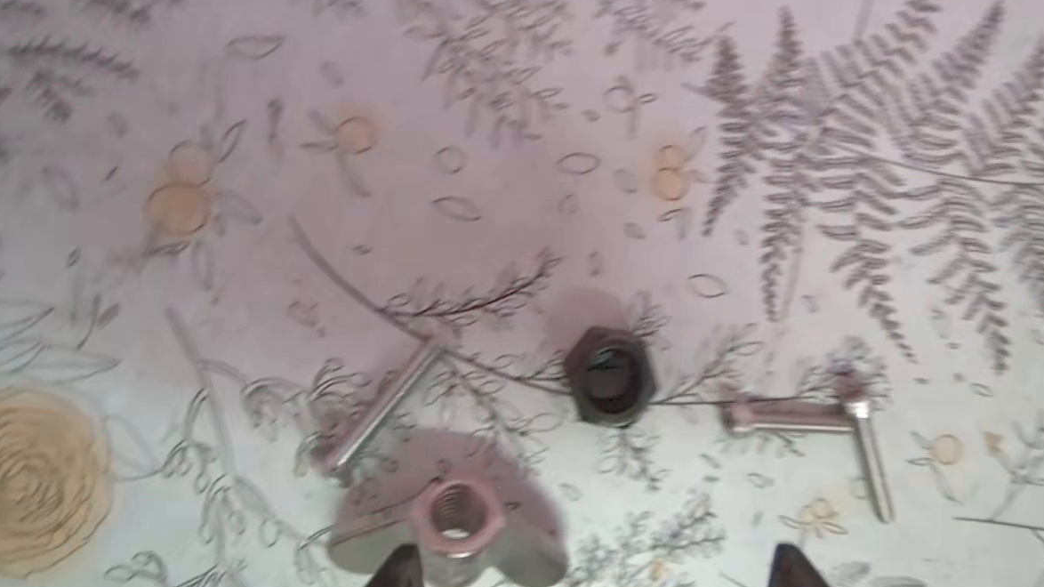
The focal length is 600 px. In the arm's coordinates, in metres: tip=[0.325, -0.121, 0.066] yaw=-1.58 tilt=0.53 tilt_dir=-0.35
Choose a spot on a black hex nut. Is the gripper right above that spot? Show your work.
Black hex nut: at (608, 370)
Going straight down, the gripper lands at: (562, 447)
Offset right in the picture ~ 0.012 m
Offset up in the picture ~ 0.019 m
Picture right, in the arm's axes = (cos(yaw), sin(yaw)) = (cos(-1.58), sin(-1.58)) = (-0.009, -1.000)
Picture up, in the arm's axes = (-sin(yaw), cos(yaw)) = (1.000, -0.009)
Move = offset right * picture right + offset up * picture up = 0.012 * (-0.009, -1.000) + 0.019 * (1.000, -0.009) = (0.019, -0.012) m
New position = tip + move = (0.325, -0.121) + (0.019, -0.012) = (0.344, -0.133) m
Distance to move = sqrt(0.019**2 + (-0.012)**2) = 0.022 m
Lined up (within 0.02 m)? 0.022 >= 0.02, so no
